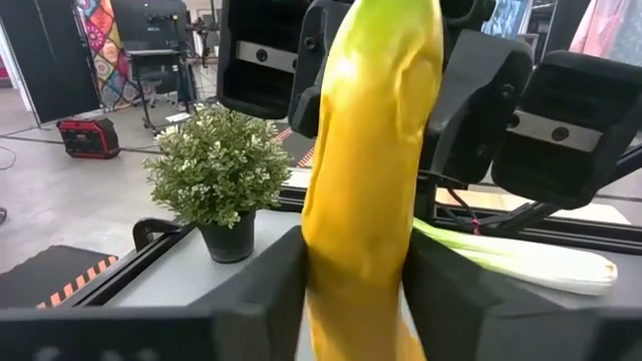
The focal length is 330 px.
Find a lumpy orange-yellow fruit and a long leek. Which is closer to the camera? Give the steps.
Lumpy orange-yellow fruit: pixel (382, 75), depth ≈ 7.5 cm
Long leek: pixel (563, 269), depth ≈ 40.1 cm
Comparison: 7.5 < 40.1
Closer: lumpy orange-yellow fruit
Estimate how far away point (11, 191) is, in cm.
256.3
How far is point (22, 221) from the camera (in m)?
2.163
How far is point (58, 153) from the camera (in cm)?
330.9
